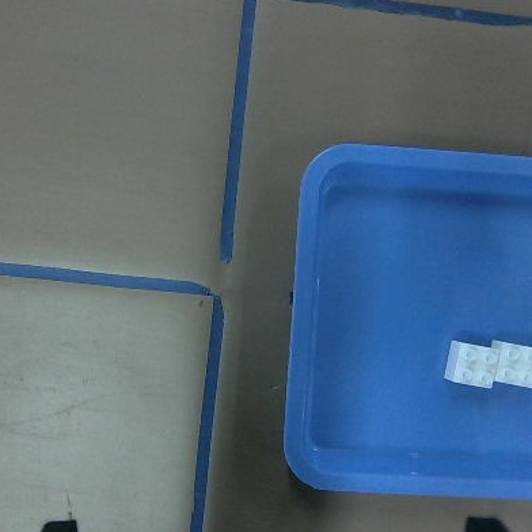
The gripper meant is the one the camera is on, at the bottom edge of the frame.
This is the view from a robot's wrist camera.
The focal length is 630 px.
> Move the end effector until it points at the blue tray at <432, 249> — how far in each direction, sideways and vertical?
Right 155 mm; up 61 mm.
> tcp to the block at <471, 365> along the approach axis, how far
334 mm.
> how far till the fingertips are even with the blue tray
358 mm.
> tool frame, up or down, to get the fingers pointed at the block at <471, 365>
Down.
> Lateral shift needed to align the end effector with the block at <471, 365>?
Right 181 mm.
